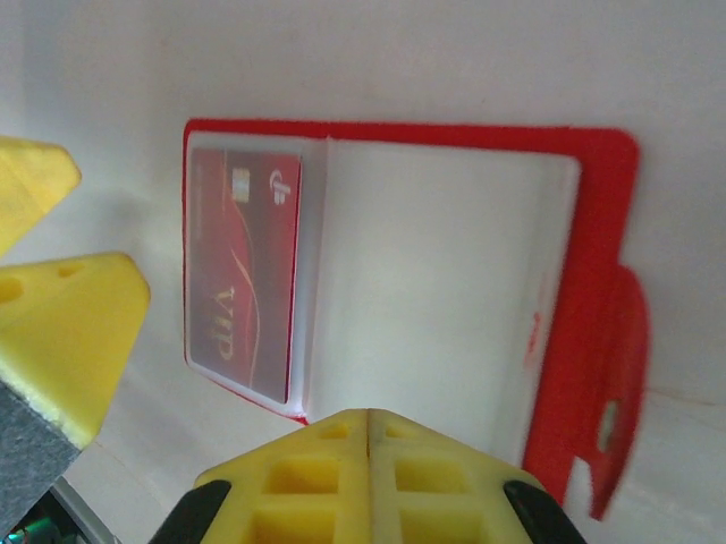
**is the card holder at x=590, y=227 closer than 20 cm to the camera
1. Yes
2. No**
1

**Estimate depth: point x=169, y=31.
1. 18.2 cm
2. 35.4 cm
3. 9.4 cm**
1

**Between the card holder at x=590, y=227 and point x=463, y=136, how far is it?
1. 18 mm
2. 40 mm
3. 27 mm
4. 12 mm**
2

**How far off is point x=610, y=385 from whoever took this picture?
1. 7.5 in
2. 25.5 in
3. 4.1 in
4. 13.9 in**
3

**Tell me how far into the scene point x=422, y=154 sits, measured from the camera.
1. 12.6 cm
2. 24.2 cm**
1

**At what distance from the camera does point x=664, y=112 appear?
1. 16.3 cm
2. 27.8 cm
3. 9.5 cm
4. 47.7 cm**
3

